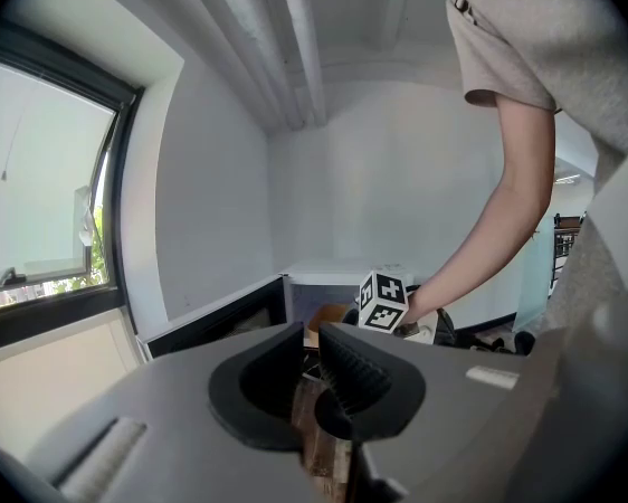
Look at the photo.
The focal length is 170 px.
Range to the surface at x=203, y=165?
About 572 mm

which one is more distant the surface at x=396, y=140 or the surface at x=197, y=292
The surface at x=396, y=140

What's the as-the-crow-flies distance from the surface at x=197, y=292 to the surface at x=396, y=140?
About 1705 mm

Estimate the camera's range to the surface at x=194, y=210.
About 544 mm

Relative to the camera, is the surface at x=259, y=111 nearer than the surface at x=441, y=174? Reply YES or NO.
YES

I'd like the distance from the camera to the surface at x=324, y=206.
About 1328 mm

